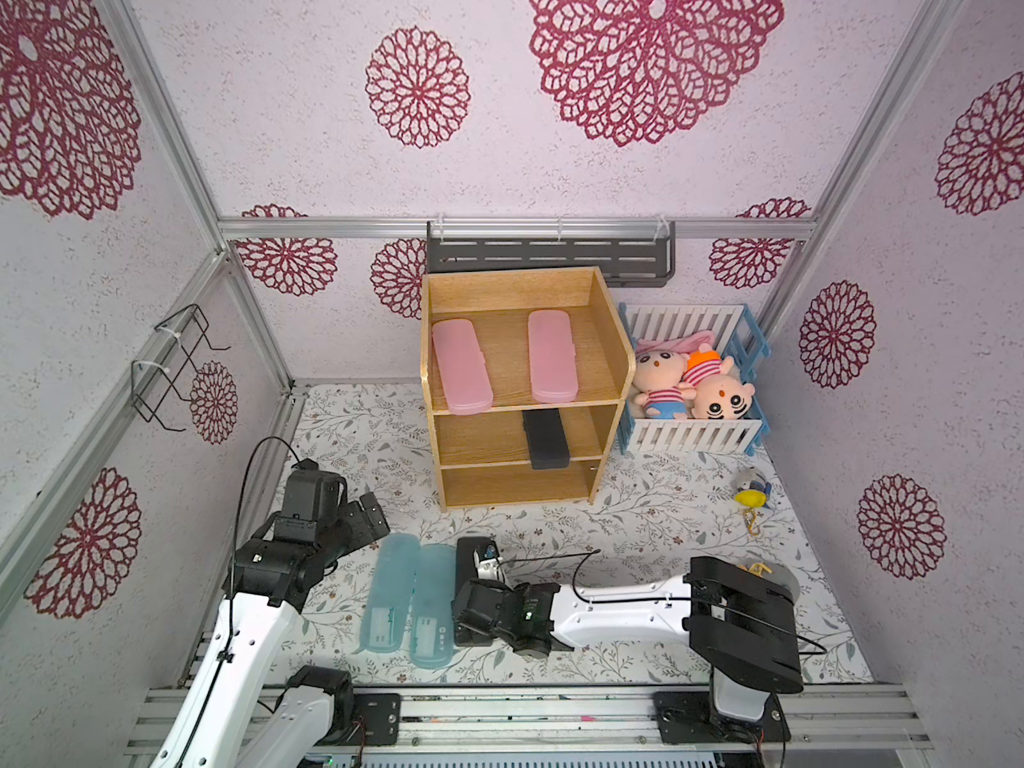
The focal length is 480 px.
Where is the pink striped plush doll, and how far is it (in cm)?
(659, 363), 104.9 cm
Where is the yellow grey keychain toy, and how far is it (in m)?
(753, 496), 0.970 m
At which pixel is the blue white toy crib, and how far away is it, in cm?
(701, 380), 106.5 cm
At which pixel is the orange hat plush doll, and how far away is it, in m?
(712, 390), 1.044 m
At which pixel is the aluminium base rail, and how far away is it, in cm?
(561, 719), 77.0 cm
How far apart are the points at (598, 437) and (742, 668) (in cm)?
49.1
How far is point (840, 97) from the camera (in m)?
0.80
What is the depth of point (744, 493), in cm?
98.7
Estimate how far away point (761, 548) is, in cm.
94.6
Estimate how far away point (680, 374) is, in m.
1.06
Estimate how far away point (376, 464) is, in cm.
107.4
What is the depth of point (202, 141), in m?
0.84
